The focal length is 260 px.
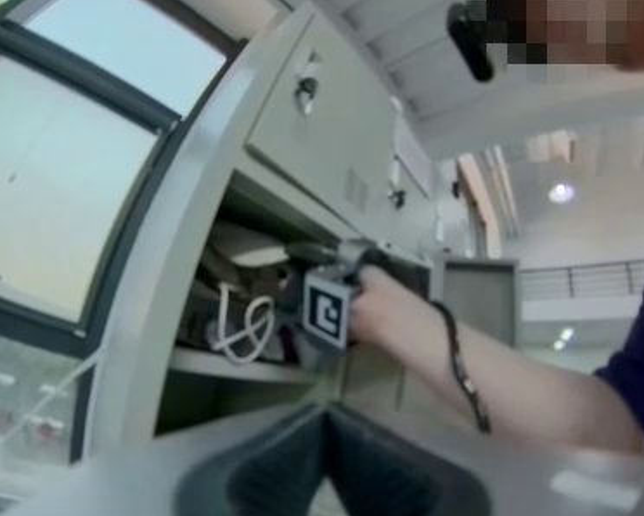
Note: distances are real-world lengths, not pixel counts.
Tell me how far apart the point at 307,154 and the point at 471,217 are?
5.313 metres

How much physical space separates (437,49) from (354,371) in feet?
5.840

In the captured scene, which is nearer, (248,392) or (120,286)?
(248,392)

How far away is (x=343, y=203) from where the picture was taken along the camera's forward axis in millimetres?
416

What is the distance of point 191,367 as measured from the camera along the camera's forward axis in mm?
255

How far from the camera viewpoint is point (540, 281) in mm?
4753

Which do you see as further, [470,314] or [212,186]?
[470,314]

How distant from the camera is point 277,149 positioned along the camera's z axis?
1.059 ft

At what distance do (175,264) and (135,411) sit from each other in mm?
137

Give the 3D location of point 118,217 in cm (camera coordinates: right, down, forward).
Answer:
(-66.5, -14.2, 72.6)

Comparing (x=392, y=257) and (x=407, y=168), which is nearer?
(x=392, y=257)

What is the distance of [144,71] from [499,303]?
53.35 inches

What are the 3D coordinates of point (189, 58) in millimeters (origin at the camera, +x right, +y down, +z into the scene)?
(-603, -932, 970)

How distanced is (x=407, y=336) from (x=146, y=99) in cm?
114.8

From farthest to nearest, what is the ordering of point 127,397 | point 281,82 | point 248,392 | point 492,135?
point 492,135 > point 248,392 > point 281,82 > point 127,397

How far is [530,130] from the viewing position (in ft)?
4.255

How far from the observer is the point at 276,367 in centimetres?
35.1

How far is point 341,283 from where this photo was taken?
0.244 metres

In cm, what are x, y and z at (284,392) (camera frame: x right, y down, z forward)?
(-6.9, 24.9, 44.5)

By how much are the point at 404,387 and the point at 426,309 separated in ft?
0.599

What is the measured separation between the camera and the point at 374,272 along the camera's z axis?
254mm

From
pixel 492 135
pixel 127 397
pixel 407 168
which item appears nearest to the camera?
pixel 127 397

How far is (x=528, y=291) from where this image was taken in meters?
4.878
